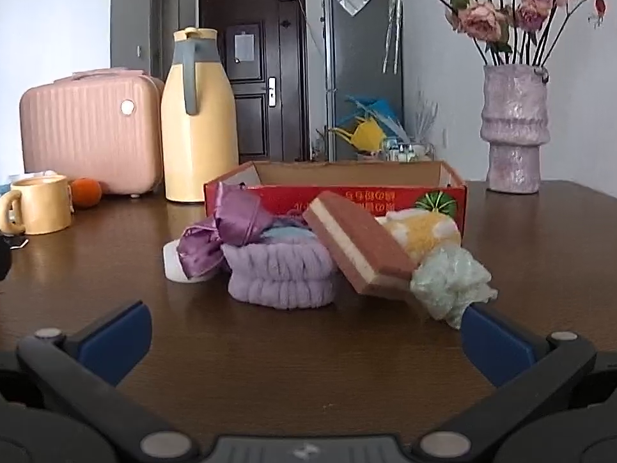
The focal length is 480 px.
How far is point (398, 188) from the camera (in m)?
0.570
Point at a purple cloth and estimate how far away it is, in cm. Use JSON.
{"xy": [237, 223], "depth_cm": 41.4}
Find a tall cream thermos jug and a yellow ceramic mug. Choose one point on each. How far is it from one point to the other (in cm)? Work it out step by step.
Tall cream thermos jug: at (198, 105), depth ~ 79.8 cm
Yellow ceramic mug: at (35, 206), depth ~ 63.4 cm
Offset across the image ~ 27.9 cm
Depth offset = 79.8 - 63.4 = 16.4 cm
Straight-line distance = sqrt(offset across the image**2 + depth offset**2) = sqrt(27.9**2 + 16.4**2) = 32.4 cm
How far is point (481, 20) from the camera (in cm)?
67.4
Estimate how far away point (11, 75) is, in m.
2.891
